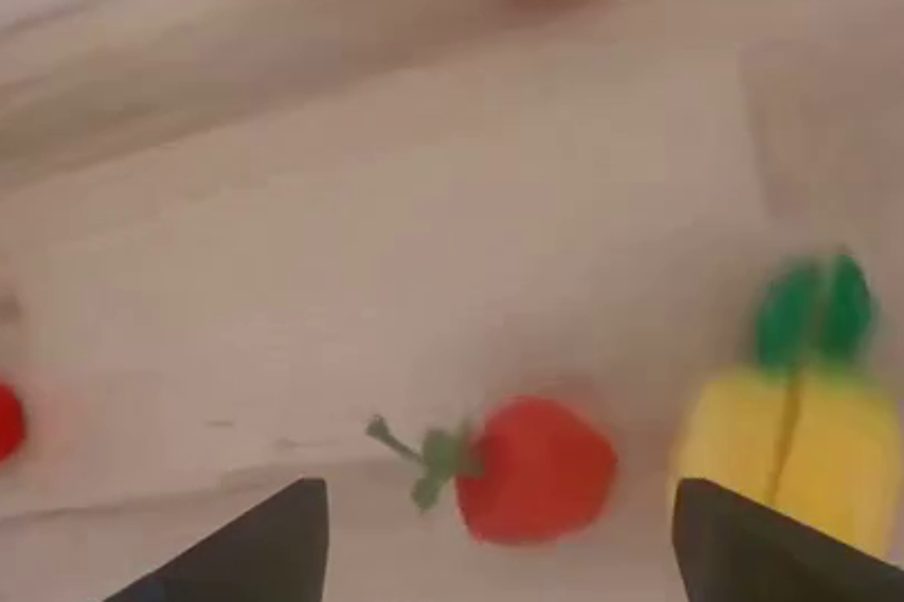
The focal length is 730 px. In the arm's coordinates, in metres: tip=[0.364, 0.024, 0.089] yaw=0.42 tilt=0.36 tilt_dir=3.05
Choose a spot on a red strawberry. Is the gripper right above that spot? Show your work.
Red strawberry: pixel (530, 472)
Spot straight below the gripper: (595, 376)
Error right in the picture ≈ -0.011 m
Error up in the picture ≈ -0.019 m
Picture right, in the arm's axes = (cos(yaw), sin(yaw)) = (cos(0.42), sin(0.42)) = (0.913, 0.408)
Picture up, in the arm's axes = (-sin(yaw), cos(yaw)) = (-0.408, 0.913)
Move = error right × picture right + error up × picture up = -0.011 × (0.913, 0.408) + (-0.019) × (-0.408, 0.913) = (-0.002, -0.022) m
Goal = tip + move = (0.364, 0.024) + (-0.002, -0.022) = (0.362, 0.002) m
Length of the move = √((-0.002)² + (-0.022)²) = 0.022 m
Lined up (within 0.02 m)? 0.022 ≥ 0.02, so no
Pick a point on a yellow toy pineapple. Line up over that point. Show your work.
Yellow toy pineapple: pixel (792, 438)
Spot straight below the gripper: (595, 376)
Error right in the picture ≈ 0.047 m
Error up in the picture ≈ -0.003 m
Picture right, in the arm's axes = (cos(yaw), sin(yaw)) = (cos(0.42), sin(0.42)) = (0.913, 0.408)
Picture up, in the arm's axes = (-sin(yaw), cos(yaw)) = (-0.408, 0.913)
Move = error right × picture right + error up × picture up = 0.047 × (0.913, 0.408) + (-0.003) × (-0.408, 0.913) = (0.044, 0.016) m
Goal = tip + move = (0.364, 0.024) + (0.044, 0.016) = (0.408, 0.040) m
Length of the move = √(0.044² + 0.016²) = 0.047 m
Lined up before the move (within 0.02 m)? 0.047 ≥ 0.02, so no
